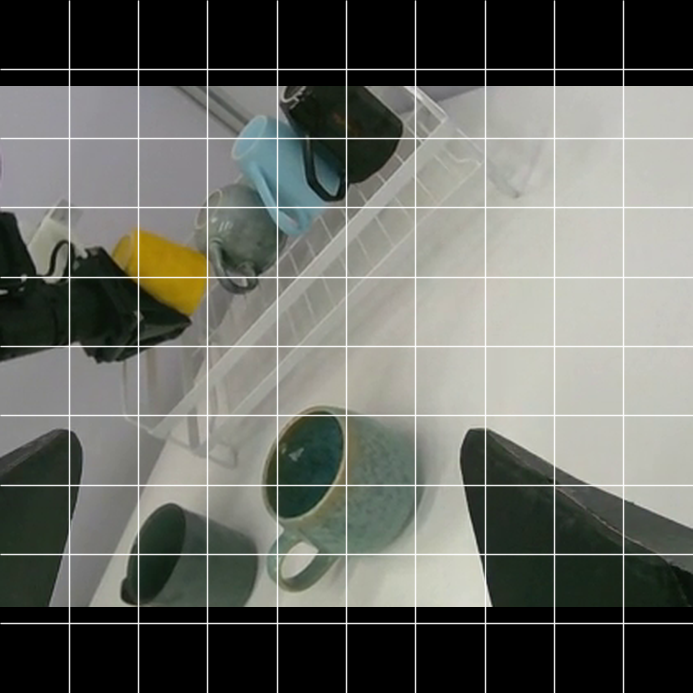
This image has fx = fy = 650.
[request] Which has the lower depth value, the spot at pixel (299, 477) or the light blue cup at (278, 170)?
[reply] spot at pixel (299, 477)
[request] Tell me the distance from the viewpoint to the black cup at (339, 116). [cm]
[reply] 63.4
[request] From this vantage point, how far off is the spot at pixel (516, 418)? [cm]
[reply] 46.9
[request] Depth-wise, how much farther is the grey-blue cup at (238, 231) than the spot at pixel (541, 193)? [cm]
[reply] 14.1
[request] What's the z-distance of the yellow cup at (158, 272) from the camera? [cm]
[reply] 62.4
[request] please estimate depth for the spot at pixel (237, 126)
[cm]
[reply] 92.3
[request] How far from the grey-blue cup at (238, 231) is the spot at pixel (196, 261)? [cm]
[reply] 6.6
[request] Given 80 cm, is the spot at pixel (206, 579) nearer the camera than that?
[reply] Yes.
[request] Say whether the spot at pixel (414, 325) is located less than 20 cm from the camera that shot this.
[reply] No.
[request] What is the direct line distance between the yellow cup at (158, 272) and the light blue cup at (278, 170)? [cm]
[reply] 16.7
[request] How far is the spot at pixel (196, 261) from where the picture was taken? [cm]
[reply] 66.0
